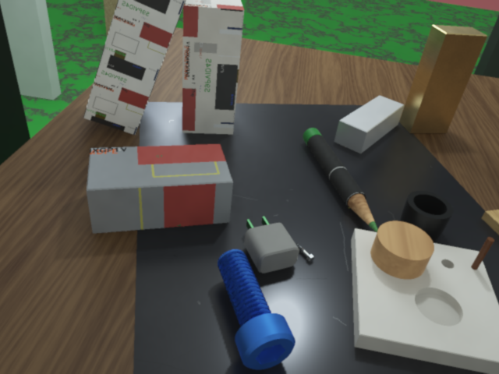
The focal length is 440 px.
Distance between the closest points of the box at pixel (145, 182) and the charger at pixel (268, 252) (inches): 0.6
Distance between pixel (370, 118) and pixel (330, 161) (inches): 3.6
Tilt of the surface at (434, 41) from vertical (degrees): 0
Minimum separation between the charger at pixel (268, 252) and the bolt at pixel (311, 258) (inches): 0.3
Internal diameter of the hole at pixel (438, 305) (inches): 1.2
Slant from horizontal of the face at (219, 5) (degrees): 1
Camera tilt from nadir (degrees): 54
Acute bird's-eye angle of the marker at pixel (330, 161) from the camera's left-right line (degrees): 76
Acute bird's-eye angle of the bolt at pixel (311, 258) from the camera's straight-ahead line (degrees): 39
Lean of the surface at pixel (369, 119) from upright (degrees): 90
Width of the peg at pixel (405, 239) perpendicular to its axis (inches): 1.5
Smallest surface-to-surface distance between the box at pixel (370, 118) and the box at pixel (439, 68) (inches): 0.2
